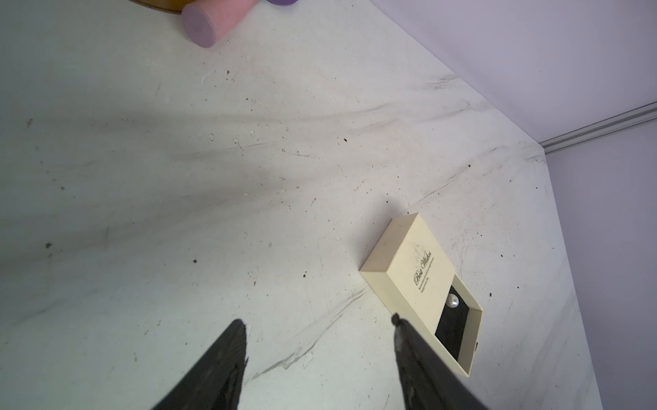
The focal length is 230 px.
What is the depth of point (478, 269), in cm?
34.7
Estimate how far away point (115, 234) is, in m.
0.142
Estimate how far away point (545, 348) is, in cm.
40.4
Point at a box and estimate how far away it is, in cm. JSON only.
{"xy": [409, 272], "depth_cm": 21.6}
